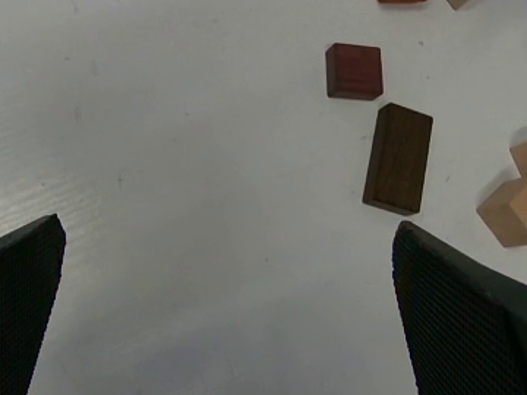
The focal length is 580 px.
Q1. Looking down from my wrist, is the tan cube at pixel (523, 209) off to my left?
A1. no

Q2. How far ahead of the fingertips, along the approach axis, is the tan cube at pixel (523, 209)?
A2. 107 mm

